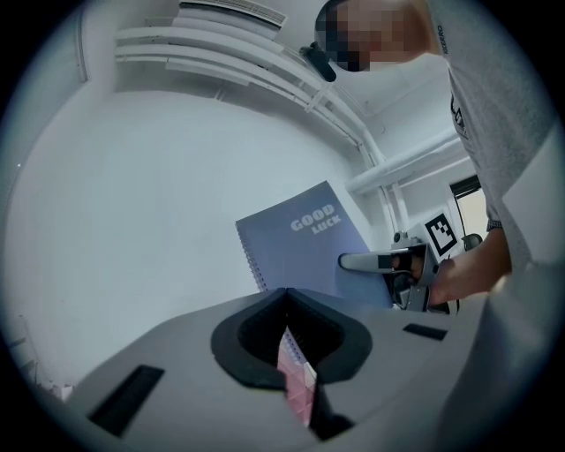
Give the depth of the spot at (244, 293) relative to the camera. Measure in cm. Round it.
64 cm.
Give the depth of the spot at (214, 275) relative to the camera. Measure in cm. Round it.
59 cm.
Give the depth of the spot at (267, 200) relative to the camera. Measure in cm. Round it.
90 cm.
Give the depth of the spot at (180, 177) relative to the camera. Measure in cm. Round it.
63 cm.
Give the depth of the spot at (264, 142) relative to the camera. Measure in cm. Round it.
106 cm.
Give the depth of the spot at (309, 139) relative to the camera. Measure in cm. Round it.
147 cm.
